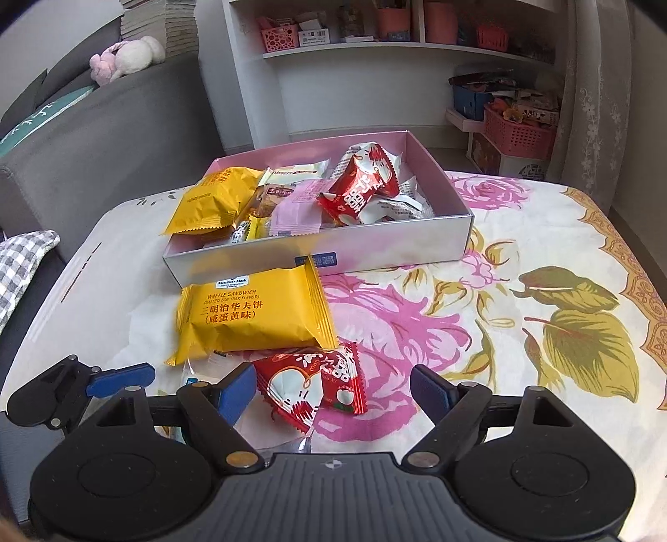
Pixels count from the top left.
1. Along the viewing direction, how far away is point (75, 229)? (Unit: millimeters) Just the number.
418
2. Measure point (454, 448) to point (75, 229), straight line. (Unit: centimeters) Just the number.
65
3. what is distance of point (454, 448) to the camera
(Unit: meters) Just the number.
0.06
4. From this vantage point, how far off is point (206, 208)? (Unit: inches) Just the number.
9
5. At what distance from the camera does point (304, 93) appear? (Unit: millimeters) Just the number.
954
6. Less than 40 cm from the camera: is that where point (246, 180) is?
yes
